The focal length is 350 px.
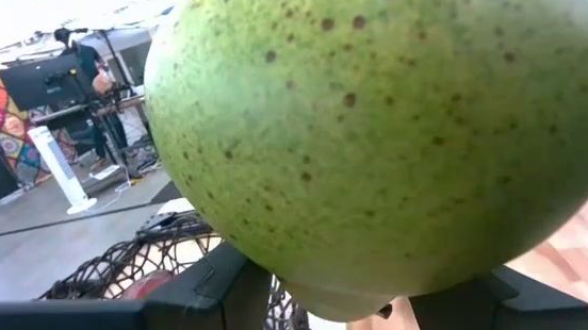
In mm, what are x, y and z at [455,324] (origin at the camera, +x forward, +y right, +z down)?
(70, 34, 33)

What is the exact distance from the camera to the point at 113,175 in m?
3.975

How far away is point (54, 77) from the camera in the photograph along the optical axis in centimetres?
340.1

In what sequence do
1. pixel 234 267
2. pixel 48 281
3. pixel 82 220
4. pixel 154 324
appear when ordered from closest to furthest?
1. pixel 154 324
2. pixel 234 267
3. pixel 48 281
4. pixel 82 220

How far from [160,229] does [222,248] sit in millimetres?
615

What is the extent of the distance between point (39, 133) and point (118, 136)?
982mm

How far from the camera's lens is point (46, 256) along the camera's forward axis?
278.2 cm

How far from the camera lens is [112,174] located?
13.044 ft

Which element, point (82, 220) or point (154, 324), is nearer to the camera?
point (154, 324)

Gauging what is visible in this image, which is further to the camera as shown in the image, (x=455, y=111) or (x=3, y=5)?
(x=3, y=5)

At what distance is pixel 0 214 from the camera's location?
399.8 centimetres

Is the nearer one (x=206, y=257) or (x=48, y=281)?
(x=206, y=257)

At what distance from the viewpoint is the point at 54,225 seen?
11.008 ft

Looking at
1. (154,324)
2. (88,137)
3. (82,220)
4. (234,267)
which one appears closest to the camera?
(154,324)

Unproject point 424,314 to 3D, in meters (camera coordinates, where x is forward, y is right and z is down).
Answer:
(0.084, 0.033, 0.037)

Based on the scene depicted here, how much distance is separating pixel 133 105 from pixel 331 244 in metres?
4.515

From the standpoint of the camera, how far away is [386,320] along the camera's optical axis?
0.338m

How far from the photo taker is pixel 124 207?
330.9 centimetres

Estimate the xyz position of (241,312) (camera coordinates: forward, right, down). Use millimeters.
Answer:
(68, -10, 29)

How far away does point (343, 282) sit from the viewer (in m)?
0.064

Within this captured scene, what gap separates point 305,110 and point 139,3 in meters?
5.611

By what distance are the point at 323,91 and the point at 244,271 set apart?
42 millimetres

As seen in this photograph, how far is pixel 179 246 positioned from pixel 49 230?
3422 mm
